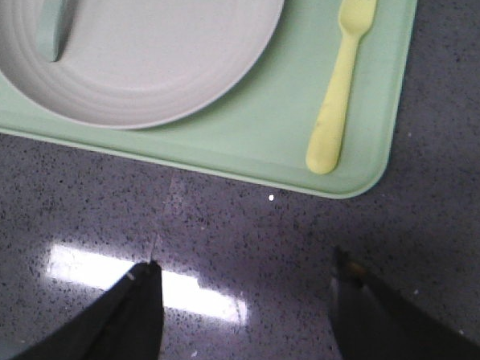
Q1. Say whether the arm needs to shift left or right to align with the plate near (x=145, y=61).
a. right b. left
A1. b

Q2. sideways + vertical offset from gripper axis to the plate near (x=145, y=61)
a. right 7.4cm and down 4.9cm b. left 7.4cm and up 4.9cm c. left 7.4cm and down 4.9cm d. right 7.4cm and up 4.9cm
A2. b

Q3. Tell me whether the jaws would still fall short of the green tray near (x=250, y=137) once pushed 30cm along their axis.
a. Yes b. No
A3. b

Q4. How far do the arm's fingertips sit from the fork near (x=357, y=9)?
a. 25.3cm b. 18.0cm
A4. a

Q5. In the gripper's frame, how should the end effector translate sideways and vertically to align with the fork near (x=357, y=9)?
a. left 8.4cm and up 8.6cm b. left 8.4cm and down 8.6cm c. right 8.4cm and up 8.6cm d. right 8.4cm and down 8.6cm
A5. c

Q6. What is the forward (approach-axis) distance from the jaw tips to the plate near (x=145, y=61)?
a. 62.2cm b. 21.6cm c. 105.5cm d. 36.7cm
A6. b

